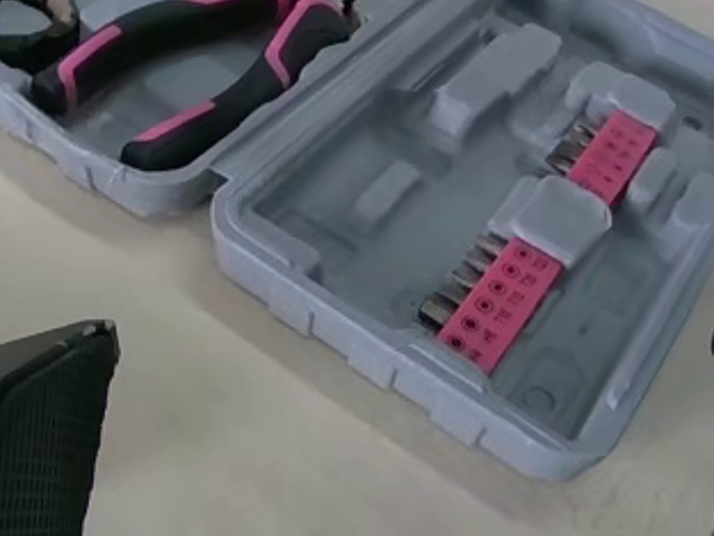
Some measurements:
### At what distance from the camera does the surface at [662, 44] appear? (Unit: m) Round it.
0.33 m.

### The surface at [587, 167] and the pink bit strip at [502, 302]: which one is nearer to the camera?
The pink bit strip at [502, 302].

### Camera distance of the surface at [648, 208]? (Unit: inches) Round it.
11 in.

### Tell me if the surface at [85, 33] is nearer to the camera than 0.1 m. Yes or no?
No.

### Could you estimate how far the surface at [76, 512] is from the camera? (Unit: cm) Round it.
9 cm.

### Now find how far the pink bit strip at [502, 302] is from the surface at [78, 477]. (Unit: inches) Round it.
6 in.

